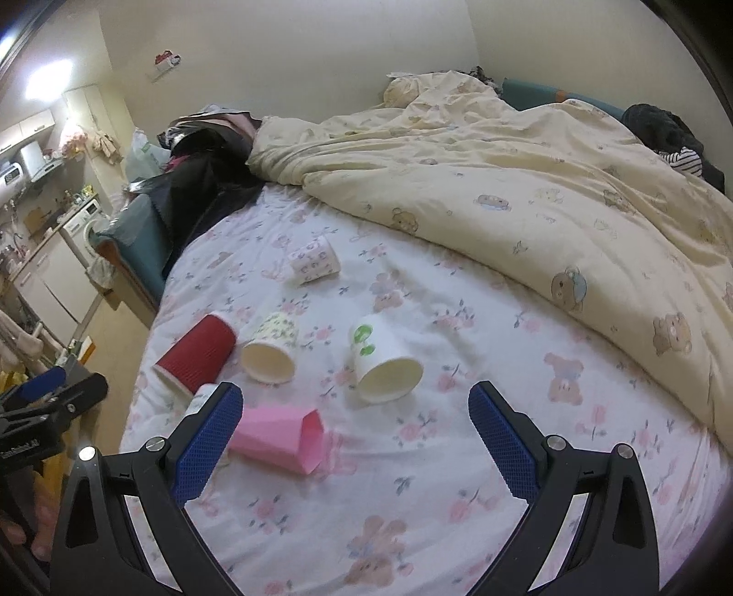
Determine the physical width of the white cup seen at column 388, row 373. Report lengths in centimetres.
My estimate is 5.8 cm.
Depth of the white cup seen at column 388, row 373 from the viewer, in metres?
The white cup seen at column 388, row 373 sits about 0.272 m away.
